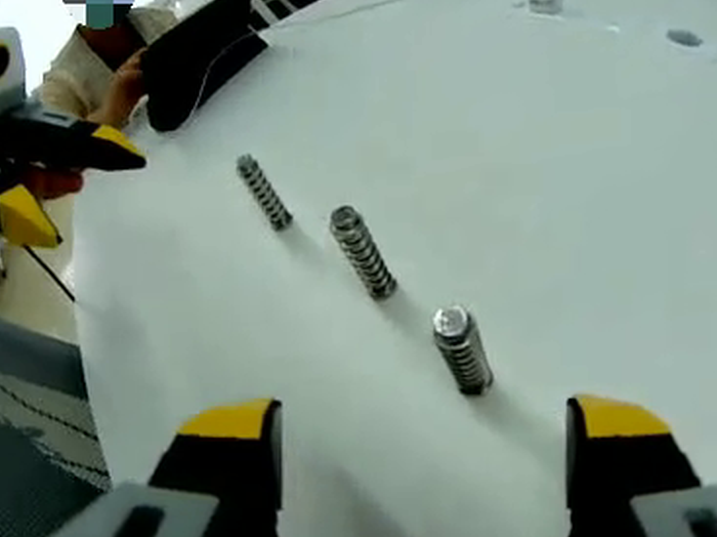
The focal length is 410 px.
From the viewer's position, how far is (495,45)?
0.352 m

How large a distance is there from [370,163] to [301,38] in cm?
39.9

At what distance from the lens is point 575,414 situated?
0.289 ft

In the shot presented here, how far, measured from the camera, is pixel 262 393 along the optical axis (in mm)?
211

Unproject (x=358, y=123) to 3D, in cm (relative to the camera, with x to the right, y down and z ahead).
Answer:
(-0.2, -12.3, 33.8)

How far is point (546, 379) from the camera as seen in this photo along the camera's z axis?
16.1cm

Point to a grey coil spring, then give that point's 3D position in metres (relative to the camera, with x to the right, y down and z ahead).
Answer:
(364, 250), at (0.003, -0.008, 0.193)

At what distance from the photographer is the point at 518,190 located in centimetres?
23.0

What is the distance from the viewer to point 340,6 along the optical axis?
0.621 m

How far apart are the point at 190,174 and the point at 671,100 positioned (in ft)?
1.472

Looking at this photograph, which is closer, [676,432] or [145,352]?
[676,432]

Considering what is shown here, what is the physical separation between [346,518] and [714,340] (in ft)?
0.594

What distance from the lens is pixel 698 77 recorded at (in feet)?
0.745

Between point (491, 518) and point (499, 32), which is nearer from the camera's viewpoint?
point (491, 518)

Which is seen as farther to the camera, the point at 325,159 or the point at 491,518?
the point at 325,159

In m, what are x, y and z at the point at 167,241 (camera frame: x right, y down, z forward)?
(-0.170, -0.019, 0.336)

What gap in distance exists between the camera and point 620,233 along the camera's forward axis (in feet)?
0.609

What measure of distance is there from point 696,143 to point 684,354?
157 millimetres
